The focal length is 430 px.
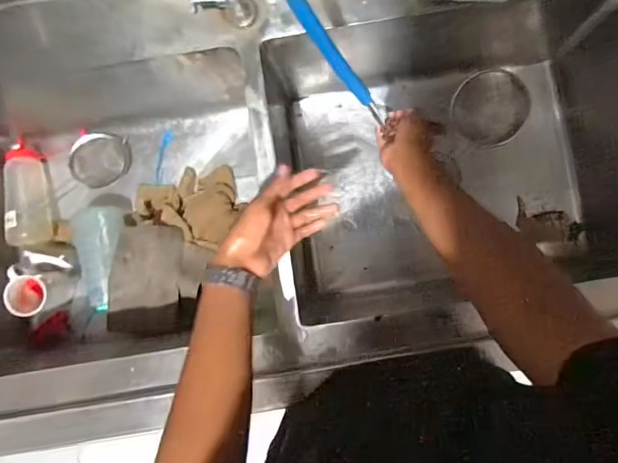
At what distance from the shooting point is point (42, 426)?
981 millimetres

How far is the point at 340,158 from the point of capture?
93.9 centimetres

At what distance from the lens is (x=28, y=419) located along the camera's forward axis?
3.126 ft

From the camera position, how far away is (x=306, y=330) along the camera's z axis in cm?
65.8

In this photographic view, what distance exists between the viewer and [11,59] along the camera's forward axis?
1.035 metres

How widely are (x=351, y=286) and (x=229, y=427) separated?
50.2 centimetres

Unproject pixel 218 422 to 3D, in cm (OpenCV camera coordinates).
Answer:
(-8.5, 18.3, 43.9)

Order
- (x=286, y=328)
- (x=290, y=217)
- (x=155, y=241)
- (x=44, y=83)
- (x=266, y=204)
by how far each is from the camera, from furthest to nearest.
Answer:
(x=44, y=83), (x=155, y=241), (x=286, y=328), (x=290, y=217), (x=266, y=204)

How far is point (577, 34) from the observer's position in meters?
0.719

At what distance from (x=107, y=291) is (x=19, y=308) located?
16.7 centimetres

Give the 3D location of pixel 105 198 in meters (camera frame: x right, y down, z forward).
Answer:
(-0.428, -0.074, 0.965)

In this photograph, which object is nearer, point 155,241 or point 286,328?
point 286,328

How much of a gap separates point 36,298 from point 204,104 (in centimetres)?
52.1

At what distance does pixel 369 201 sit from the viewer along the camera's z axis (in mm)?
911

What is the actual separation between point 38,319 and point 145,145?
430 mm

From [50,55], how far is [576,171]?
126.2cm

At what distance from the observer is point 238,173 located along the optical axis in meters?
0.995

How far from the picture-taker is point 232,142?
98.4 cm

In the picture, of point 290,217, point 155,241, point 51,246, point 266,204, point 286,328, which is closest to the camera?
point 266,204

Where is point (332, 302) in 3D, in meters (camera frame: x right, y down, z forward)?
(0.052, 0.147, 0.905)

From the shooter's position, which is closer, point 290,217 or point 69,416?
point 290,217

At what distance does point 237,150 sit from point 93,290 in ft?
1.331

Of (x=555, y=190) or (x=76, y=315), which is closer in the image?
(x=555, y=190)
